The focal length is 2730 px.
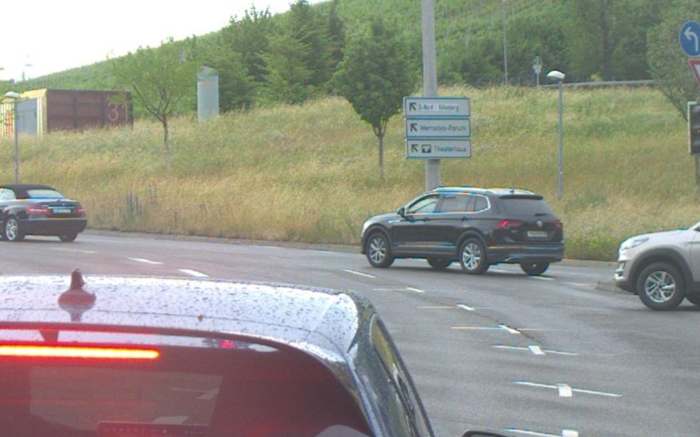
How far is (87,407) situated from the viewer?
195 inches

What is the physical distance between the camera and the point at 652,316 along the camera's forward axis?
121ft

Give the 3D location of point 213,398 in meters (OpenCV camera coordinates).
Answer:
(-0.25, 0.33, 4.95)

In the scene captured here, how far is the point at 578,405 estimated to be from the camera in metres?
23.8

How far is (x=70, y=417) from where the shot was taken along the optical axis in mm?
4860

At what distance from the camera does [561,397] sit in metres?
24.8

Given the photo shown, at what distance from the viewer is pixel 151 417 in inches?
193

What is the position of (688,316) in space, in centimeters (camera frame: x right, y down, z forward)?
(452, 131, 3674)

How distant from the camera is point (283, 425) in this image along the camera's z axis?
4.93 m

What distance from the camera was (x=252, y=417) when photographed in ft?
16.2

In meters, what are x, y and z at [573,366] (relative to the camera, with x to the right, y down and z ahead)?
(2.33, 1.53, 28.50)

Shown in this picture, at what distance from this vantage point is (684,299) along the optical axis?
1548 inches
